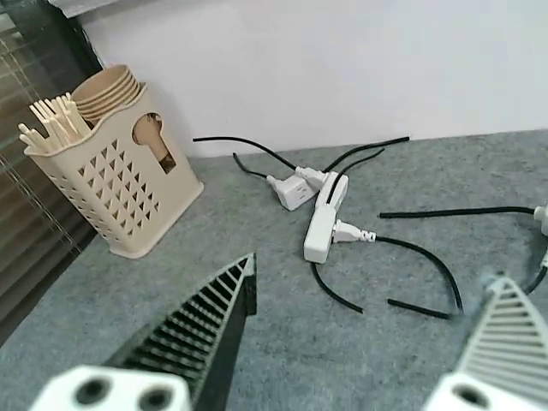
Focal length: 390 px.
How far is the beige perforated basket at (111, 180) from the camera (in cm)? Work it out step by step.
True span: about 15.0 cm
Opposite edges: (92, 130), (156, 243)
Apparent span = sqrt((156 - 92)^2 + (243 - 130)^2) = 130 px
Depth = focal length * true span / apparent span = 390 * 15.0 / 130 = 45.0 cm
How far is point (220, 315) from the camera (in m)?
0.10
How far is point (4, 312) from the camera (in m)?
0.47
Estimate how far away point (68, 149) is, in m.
0.37
